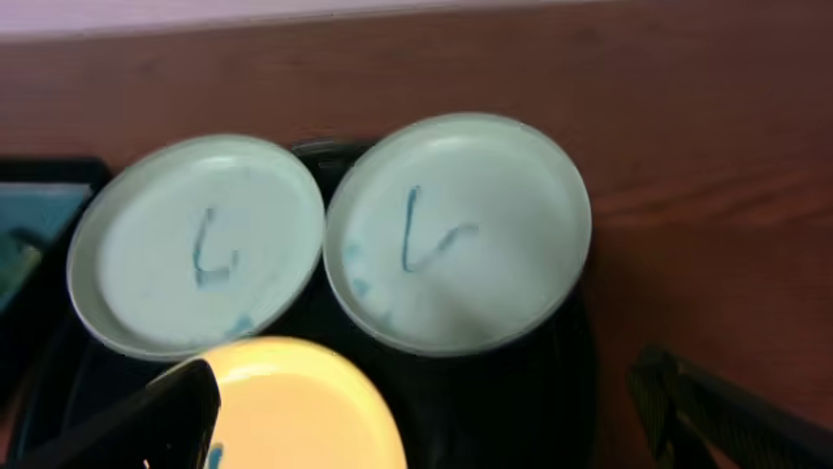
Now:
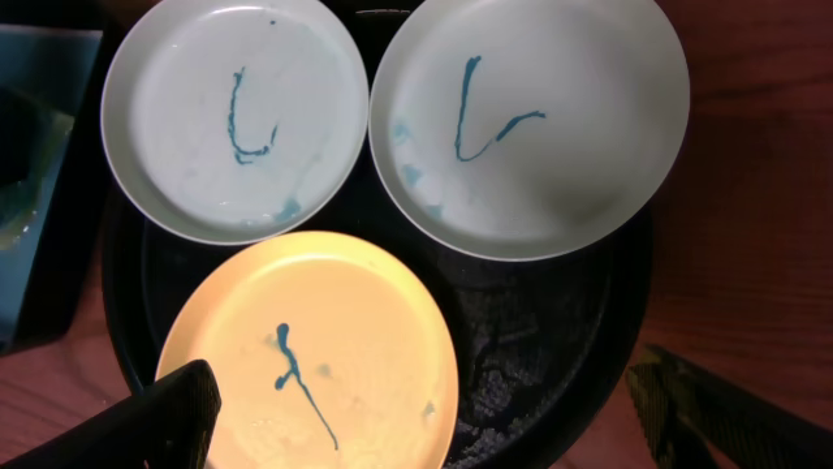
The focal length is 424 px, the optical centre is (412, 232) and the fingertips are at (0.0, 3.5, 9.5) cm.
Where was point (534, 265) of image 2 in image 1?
[479, 360]
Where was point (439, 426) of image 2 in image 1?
out of view
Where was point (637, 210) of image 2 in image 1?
[565, 297]
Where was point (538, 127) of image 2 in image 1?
[472, 238]
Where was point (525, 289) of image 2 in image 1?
[475, 390]
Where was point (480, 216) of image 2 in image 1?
[427, 318]
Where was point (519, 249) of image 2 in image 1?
[463, 345]
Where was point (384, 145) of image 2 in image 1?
[338, 262]
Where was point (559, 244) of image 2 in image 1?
[498, 336]
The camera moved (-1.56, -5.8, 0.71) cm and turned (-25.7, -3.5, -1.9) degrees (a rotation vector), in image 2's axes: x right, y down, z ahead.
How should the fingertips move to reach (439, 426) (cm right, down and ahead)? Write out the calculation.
In image 1: out of view, so can't triangulate
Depth by eye ~ 24.4 cm
Right of the camera = (x - centre x) * depth / focal length = (439 - 412) * 24.4 / 424 = 1.6 cm
Down from the camera = (y - centre y) * depth / focal length = (426 - 232) * 24.4 / 424 = 11.2 cm
Offset = (right, down, depth) - fingertips = (1.6, 11.2, 24.4) - (0.0, 3.5, 9.5) = (1.6, 7.7, 14.9) cm
Is that point where the fingertips would close? no
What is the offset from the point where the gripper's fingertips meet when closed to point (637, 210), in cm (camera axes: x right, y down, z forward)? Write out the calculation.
In image 1: (565, 297)
Lens distortion: small
Without the rotation = (565, 297) rotated by (25.7, 3.5, 1.9) degrees = (602, 108)
Disparity in y = 108 - 210 = -102 px
Pixels from centre = 108 - 232 = -124 px
Depth = (focal length * move down - pixels from centre * move ahead) / disparity = (424 * (-5.8) - (-124) * 0.71) / (-102) = (-2459.2 - (-88.04)) / (-102) = -2371.16 / (-102) = 23.2 cm
Right of the camera = (x - centre x) * depth / focal length = (637 - 412) * 23.2 / 424 = 12.3 cm
Down from the camera = (y - centre y) * depth / focal length = (210 - 232) * 23.2 / 424 = -1.2 cm
Offset = (right, down, depth) - fingertips = (12.3, -1.2, 23.2) - (0.0, 3.5, 9.5) = (12.3, -4.7, 13.7) cm
Is that point where the fingertips would close? no
